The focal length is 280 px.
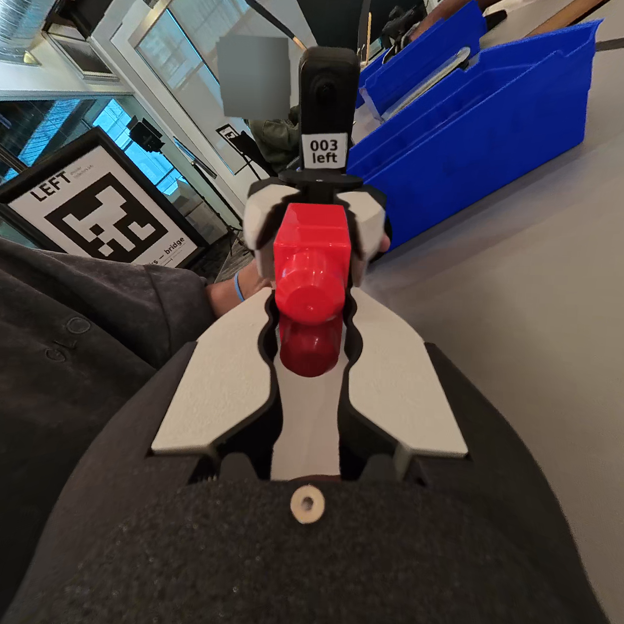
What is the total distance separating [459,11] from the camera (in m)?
0.647

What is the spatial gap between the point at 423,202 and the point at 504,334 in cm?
19.5

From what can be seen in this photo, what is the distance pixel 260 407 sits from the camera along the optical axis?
7.1cm

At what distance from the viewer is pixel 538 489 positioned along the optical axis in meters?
0.055

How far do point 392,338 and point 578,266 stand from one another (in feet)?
0.713

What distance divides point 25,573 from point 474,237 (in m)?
0.493

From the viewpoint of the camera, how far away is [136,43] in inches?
145.76

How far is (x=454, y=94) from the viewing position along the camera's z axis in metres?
0.427

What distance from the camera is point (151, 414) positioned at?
6.8cm

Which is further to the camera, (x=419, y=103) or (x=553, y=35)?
(x=419, y=103)

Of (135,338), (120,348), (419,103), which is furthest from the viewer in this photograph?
(419,103)

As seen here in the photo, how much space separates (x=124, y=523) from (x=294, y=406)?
0.250 meters

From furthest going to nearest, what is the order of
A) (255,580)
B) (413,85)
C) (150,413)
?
1. (413,85)
2. (150,413)
3. (255,580)

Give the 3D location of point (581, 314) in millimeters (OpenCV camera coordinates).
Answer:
(184, 2, 189)

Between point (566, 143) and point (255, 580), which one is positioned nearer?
point (255, 580)

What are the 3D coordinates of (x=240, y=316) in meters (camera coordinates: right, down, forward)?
(-0.027, 0.002, 0.105)

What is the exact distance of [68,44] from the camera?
322.8 centimetres

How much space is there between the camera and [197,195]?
4.514 metres

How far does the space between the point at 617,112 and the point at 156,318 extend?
1.962 ft

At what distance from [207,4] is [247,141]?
3093 millimetres

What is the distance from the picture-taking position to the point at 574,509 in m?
0.133

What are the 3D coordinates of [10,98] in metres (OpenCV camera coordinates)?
(-2.676, -1.883, 2.455)

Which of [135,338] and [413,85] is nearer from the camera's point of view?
[135,338]
